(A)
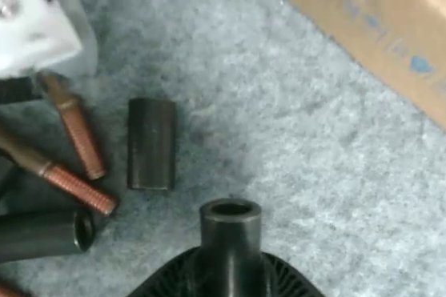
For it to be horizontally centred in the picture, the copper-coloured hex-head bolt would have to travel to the right.
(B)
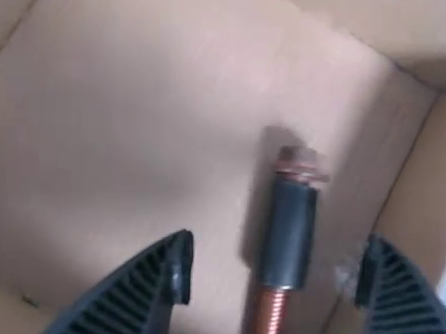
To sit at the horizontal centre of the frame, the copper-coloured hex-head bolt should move left.
